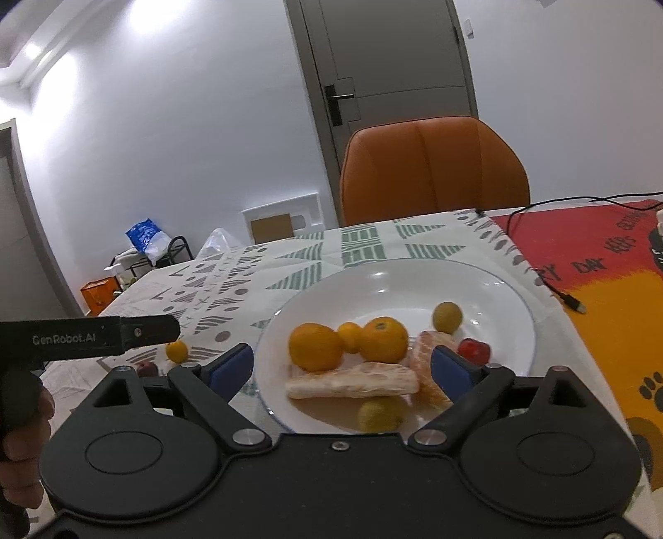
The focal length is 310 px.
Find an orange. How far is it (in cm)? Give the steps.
Pixel: (314, 345)
Edge pixels: (288, 347), (343, 347)
Size in the image = 343 − 288 = 55 px
Actual size ≈ 4.2 cm
Depth = focal length × actual size ÷ size in the image = 310 × 4.2 ÷ 55 = 23.7 cm
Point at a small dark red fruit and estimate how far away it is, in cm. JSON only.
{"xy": [475, 350], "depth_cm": 19.7}
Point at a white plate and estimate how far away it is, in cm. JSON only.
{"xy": [406, 289], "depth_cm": 29.2}
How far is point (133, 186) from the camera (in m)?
1.740
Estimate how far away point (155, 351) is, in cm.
30.9
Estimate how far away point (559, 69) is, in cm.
64.3
